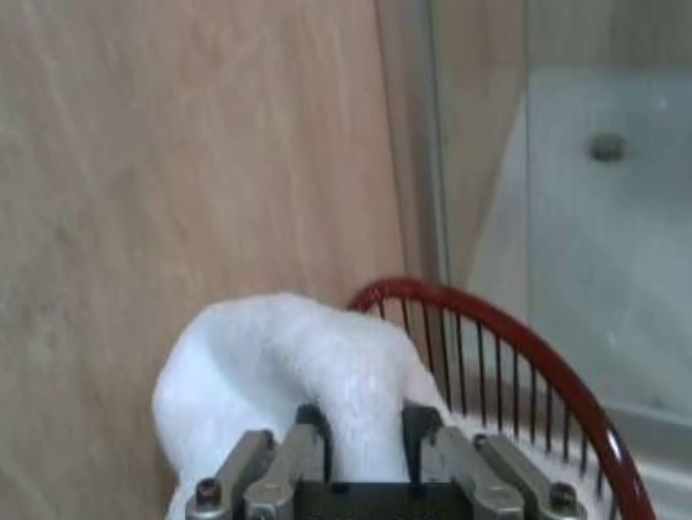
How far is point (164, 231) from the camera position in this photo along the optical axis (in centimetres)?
25.4

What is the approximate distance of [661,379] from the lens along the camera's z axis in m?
0.581

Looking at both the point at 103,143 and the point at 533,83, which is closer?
the point at 103,143

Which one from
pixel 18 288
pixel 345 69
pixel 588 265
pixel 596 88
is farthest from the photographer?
pixel 588 265

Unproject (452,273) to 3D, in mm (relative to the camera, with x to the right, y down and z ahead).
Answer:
(122, 12, 602)

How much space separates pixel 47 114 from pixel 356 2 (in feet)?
0.847

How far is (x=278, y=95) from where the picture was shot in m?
0.325

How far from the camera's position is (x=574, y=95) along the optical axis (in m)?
0.489

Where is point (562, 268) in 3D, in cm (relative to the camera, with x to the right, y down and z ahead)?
(23.6, 0.7, 57.4)

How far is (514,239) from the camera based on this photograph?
0.577m

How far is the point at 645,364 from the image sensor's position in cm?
58.2

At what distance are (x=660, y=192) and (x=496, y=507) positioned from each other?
1.496 ft

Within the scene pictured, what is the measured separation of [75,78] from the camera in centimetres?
20.4

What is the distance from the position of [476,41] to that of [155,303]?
1.181ft

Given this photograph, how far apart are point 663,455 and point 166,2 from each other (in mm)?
636

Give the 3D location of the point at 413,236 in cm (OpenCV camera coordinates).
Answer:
(7.3, -1.9, 56.3)

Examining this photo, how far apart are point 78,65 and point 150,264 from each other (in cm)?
7.4

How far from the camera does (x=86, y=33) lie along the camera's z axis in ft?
0.676

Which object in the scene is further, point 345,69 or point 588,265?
point 588,265

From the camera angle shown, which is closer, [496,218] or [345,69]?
[345,69]

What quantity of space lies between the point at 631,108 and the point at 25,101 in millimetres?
472

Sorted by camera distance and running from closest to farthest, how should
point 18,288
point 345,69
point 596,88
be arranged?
point 18,288 < point 345,69 < point 596,88

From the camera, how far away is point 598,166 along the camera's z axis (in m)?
0.509
